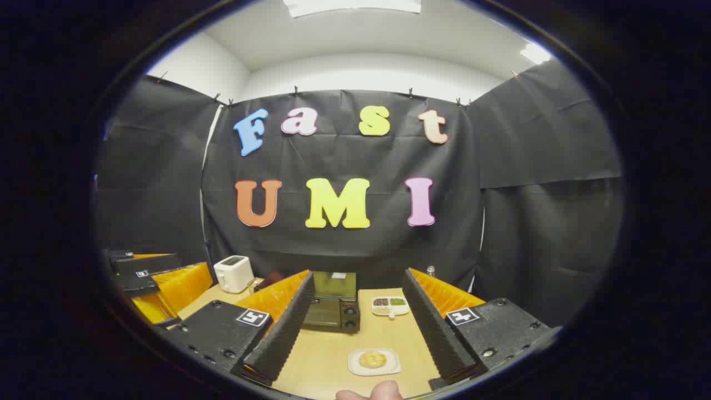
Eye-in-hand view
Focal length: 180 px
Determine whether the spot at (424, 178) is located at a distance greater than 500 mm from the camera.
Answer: Yes.
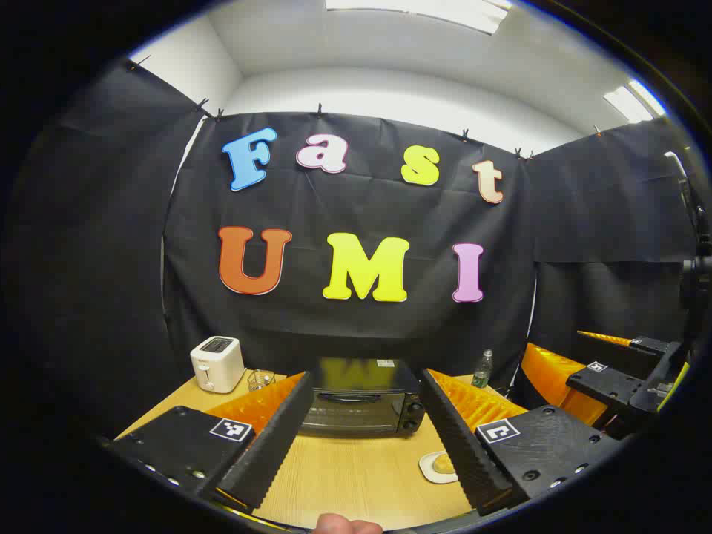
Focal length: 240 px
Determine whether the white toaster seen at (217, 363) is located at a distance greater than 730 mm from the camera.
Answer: No.
